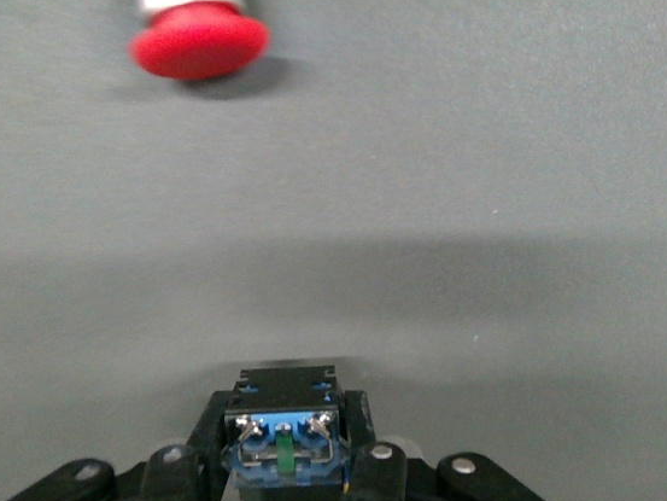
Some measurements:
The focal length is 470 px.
- the spot at 455,266–the spot at 450,79 distance (inches): 2.6
- the spot at 387,56 camera depth (inches): 6.2
- the spot at 455,266 range from camera (inches): 6.9
- d(the spot at 657,87, the spot at 556,402) (inches): 4.9
